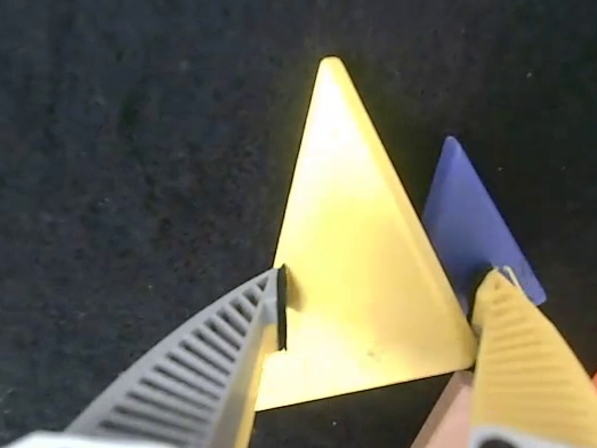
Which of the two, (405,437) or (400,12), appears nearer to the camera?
(400,12)

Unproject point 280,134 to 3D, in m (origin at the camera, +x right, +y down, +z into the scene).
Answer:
(-0.004, -0.019, 0.107)

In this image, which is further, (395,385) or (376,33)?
(395,385)

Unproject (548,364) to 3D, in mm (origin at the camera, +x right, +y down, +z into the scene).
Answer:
(45, 25, 93)

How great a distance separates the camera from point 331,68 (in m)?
0.10

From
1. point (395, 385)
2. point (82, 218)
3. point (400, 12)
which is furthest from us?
point (395, 385)

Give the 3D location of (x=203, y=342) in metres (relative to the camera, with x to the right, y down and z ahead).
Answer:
(-0.018, 0.022, 0.100)

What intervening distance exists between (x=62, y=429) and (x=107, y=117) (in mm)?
91

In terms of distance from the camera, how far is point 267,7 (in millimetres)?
95

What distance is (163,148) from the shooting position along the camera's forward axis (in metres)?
0.11

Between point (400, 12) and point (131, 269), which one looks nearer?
point (400, 12)

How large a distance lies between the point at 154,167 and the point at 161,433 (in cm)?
5.4

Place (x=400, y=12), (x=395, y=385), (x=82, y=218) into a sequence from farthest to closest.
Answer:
1. (x=395, y=385)
2. (x=82, y=218)
3. (x=400, y=12)

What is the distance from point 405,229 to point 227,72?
0.152 ft

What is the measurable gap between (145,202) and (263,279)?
0.03 m

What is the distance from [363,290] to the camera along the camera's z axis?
0.360 ft

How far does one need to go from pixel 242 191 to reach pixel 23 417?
0.301ft

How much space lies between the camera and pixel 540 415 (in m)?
0.08

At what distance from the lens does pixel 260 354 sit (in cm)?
10.6

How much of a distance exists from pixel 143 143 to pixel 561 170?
0.09 m

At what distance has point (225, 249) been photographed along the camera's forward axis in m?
0.12

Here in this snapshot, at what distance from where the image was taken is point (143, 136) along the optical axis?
107 millimetres

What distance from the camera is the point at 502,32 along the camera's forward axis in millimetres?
97
